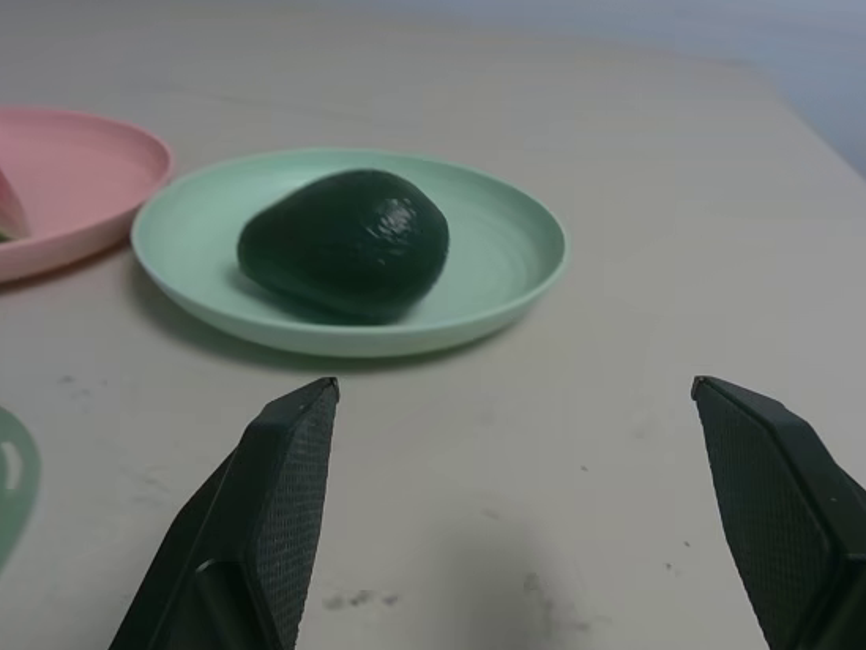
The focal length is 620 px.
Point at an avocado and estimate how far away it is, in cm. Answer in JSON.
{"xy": [352, 248], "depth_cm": 22.3}
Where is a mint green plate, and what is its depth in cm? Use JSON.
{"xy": [507, 240], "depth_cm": 31.6}
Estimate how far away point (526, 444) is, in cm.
21.0
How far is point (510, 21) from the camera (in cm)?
79.6
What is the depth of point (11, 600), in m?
0.150
